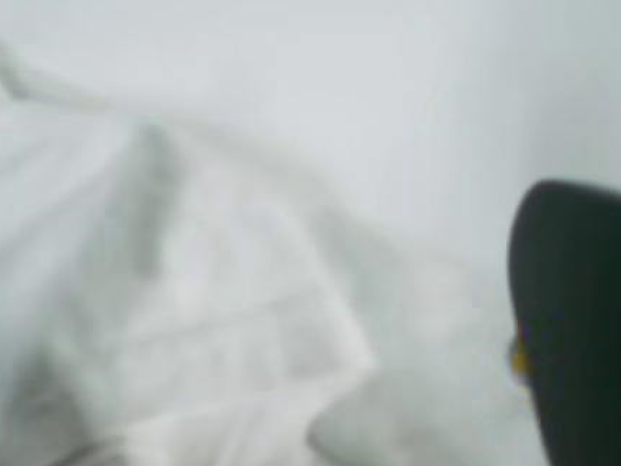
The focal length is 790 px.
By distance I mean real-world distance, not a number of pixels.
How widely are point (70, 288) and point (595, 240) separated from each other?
22.9 cm

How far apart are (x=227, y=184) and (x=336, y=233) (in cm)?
4.6

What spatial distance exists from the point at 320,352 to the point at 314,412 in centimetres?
2.1

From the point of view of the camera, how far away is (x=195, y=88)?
0.318 m

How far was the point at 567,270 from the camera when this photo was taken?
8.6cm

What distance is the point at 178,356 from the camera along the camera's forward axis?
0.869 ft

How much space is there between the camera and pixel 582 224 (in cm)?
8.4

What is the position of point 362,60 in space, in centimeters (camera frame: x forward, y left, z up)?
(31.6, -1.8, 6.6)

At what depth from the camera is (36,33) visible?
34.0 centimetres

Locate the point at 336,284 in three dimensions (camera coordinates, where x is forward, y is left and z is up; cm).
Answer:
(27.8, -0.8, -1.8)

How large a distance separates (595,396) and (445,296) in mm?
194

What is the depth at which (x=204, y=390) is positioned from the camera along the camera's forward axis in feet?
0.851

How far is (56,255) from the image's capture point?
0.285 m

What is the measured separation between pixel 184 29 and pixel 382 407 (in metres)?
0.178

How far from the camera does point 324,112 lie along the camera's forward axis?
30.8 cm

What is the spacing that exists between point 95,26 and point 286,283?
149mm

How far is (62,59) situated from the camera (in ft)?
1.089

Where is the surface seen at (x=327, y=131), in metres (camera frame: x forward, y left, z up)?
(0.304, -0.005, 0.038)
